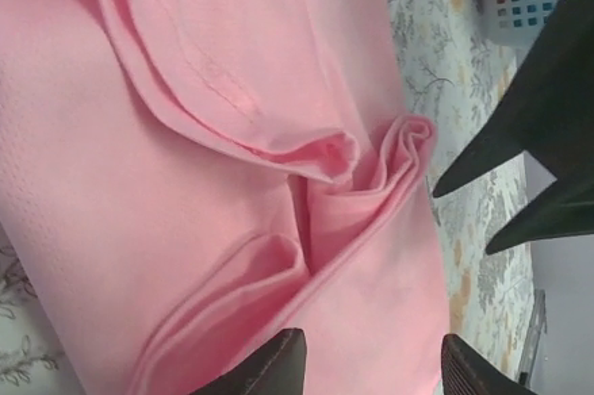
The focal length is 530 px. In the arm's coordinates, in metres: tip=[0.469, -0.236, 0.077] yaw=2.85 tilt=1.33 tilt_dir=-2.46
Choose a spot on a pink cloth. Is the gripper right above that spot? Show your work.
Pink cloth: at (196, 152)
Going straight down, the gripper lands at: (227, 337)
Gap right in the image ≈ -0.019 m
Gap up in the image ≈ 0.055 m
Image right, in the arm's axes = (cos(yaw), sin(yaw)) = (cos(2.85), sin(2.85)) = (-0.958, 0.287)
Image up, in the arm's axes = (-sin(yaw), cos(yaw)) = (-0.287, -0.958)
Move = gap right × image right + gap up × image up = -0.019 × (-0.958, 0.287) + 0.055 × (-0.287, -0.958) = (0.002, -0.058) m
New position = tip + move = (0.469, -0.236) + (0.002, -0.058) = (0.471, -0.294) m
Distance to move = √(0.002² + (-0.058)²) = 0.058 m
Lined up (within 0.02 m)? 0.058 ≥ 0.02, so no
